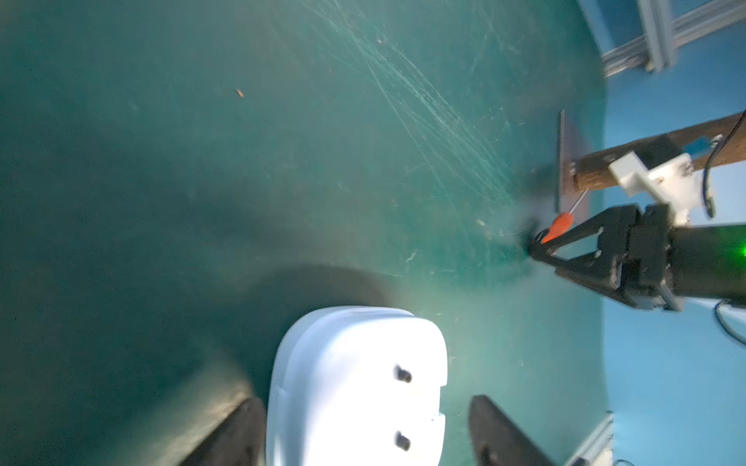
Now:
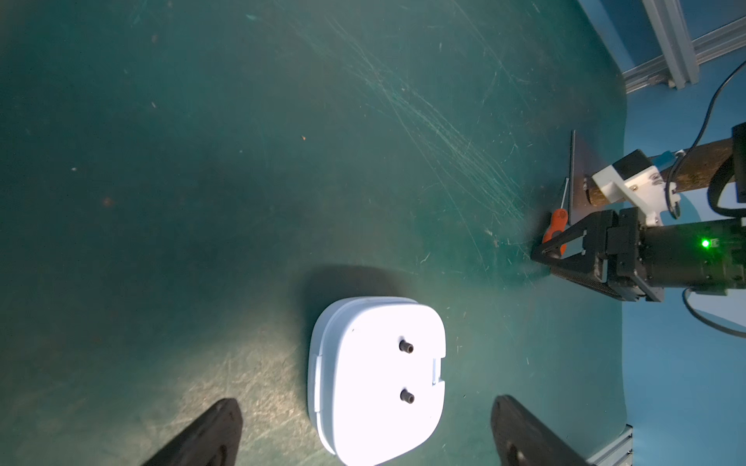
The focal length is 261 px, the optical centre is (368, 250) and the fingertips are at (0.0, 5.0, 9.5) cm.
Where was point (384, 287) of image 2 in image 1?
[364, 293]
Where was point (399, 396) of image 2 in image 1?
[393, 443]
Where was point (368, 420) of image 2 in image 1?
out of view
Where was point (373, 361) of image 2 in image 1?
[361, 396]
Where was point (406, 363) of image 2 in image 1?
[403, 396]
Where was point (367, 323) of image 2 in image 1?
[351, 345]
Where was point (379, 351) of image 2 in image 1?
[368, 383]
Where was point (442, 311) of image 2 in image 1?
[432, 318]
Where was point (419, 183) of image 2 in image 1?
[401, 162]
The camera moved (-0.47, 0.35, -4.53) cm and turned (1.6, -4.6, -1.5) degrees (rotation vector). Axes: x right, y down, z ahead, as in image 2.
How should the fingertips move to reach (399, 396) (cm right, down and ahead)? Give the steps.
Same point in image 1: (393, 443)
Lens distortion: small
With the camera's turn undone = (393, 443) rotated by (-1.6, 4.6, 1.5) degrees = (410, 458)
Parallax in y = 458 - 396 = 62 px
Pixels from centre = 458 - 250 = 208 px
Depth = (focal length × move down - pixels from centre × move ahead) / parallax = (261 × 0.35 - 208 × (-4.53)) / 62 = (91.35 - (-942.24)) / 62 = 1033.59 / 62 = 16.7 cm
Right of the camera ≈ 2.0 cm
Down from the camera ≈ 8.8 cm
From the fingertips = (right, down, depth) - fingertips = (2.0, 8.8, 16.7) - (0.0, 5.0, 9.5) = (2.0, 3.8, 7.2) cm
Between the fingers? no
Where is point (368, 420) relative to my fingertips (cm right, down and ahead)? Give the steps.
Same point in image 1: out of view, so can't triangulate
Estimated depth ≈ 15.0 cm
Right of the camera ≈ 0.0 cm
Down from the camera ≈ 9.1 cm
From the fingertips = (right, down, depth) - fingertips = (0.0, 9.1, 15.0) - (0.0, 5.0, 9.5) = (0.0, 4.1, 5.5) cm
Between the fingers? no
